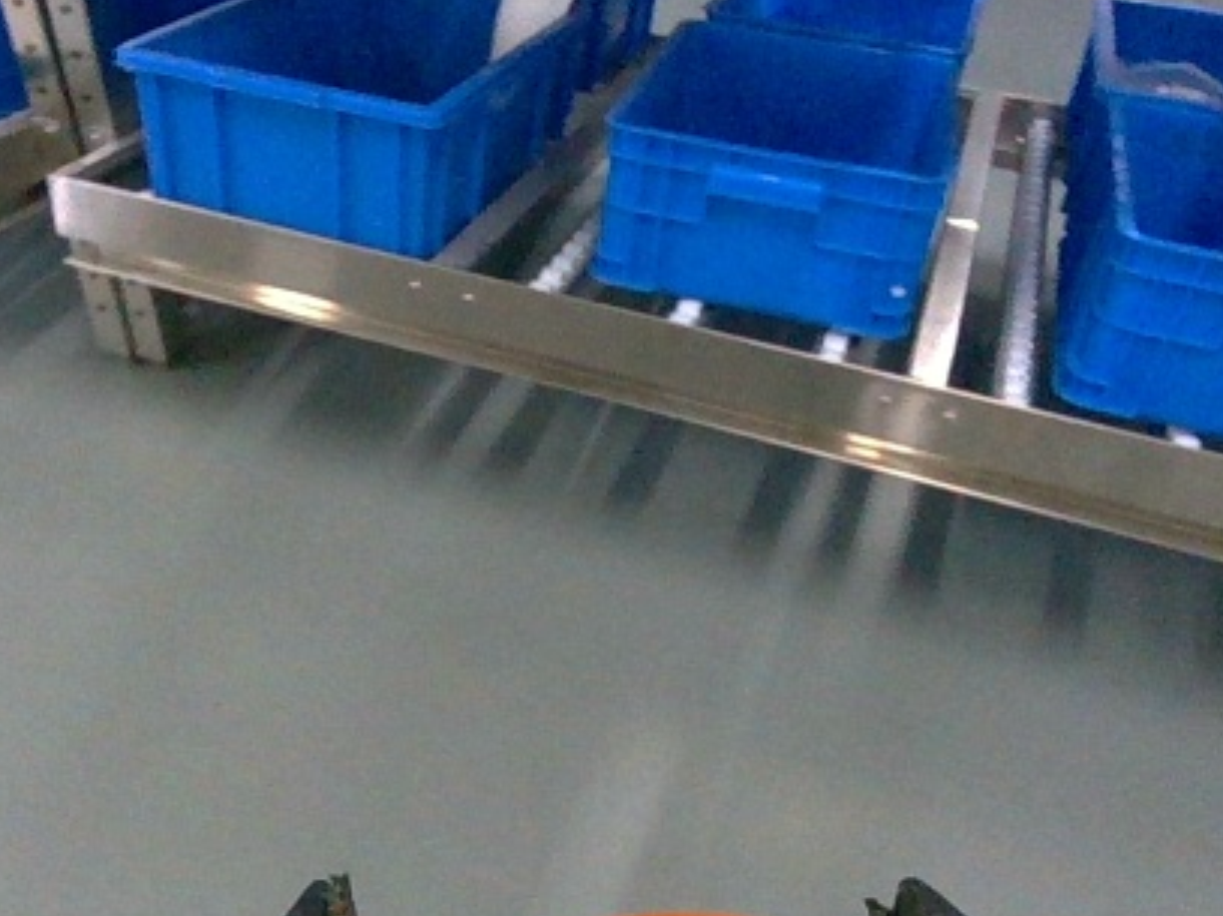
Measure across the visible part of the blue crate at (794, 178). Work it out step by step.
Actual span ≈ 30.4 cm
Opposite edges: (612, 152), (945, 201)
Span in the image = √((945 - 612)² + (201 - 152)²) = 337 px
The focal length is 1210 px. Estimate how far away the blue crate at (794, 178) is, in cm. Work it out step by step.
Distance from the camera = focal length · actual span / span in the image = 1210 · 30.4 / 337 = 109.2 cm
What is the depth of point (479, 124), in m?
1.222
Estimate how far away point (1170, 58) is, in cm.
164.1
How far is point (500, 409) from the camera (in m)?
1.628
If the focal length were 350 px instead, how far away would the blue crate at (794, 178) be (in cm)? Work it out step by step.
Distance from the camera = focal length · actual span / span in the image = 350 · 30.4 / 337 = 31.6 cm
